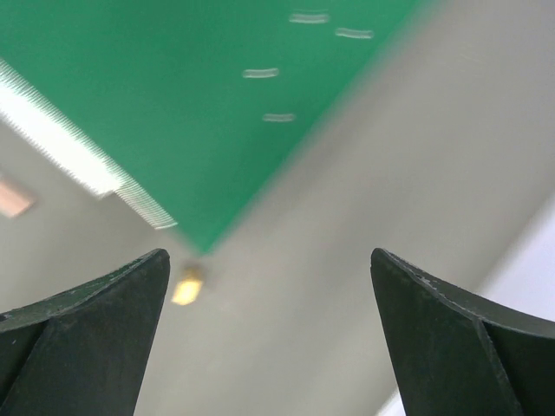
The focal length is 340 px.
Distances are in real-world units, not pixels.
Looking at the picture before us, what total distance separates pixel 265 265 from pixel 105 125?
19.4 centimetres

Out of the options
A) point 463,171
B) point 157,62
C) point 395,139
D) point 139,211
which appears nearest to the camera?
point 157,62

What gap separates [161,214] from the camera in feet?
0.84

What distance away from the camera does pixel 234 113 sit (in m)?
0.25

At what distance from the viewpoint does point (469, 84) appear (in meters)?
0.35

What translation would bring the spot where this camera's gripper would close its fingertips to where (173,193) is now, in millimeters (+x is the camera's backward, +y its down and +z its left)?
(-106, -33, 74)

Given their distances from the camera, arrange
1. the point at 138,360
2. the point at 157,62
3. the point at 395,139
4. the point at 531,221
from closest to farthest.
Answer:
the point at 138,360 < the point at 157,62 < the point at 395,139 < the point at 531,221

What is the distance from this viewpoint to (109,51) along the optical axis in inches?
9.66

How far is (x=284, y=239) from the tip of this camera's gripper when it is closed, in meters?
0.20

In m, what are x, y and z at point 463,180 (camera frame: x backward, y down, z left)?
(-0.374, -0.033, -0.206)

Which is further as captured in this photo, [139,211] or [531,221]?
[531,221]

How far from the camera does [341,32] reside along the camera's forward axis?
0.24 meters

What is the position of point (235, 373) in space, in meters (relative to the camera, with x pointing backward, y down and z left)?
(-0.370, 0.179, 0.046)

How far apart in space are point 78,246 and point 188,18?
0.22 meters

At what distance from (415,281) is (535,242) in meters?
0.42

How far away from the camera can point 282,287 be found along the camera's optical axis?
0.36 m

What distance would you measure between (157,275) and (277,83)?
170mm

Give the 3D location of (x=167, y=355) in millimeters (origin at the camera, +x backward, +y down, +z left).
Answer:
(-351, 151, 114)

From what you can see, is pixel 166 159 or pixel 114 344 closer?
pixel 114 344

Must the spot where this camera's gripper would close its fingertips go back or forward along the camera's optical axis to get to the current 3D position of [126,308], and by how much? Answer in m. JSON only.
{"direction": "back", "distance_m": 0.043}

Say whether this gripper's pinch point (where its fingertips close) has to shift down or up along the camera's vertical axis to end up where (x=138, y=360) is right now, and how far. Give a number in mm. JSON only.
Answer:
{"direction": "down", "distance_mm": 31}

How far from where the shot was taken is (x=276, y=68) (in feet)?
0.81

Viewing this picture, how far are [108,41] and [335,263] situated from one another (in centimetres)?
28.4

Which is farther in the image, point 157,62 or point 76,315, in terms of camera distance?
point 157,62

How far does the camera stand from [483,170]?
0.38m

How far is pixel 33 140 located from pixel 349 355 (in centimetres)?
38.5

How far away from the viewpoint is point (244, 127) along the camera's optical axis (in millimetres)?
250
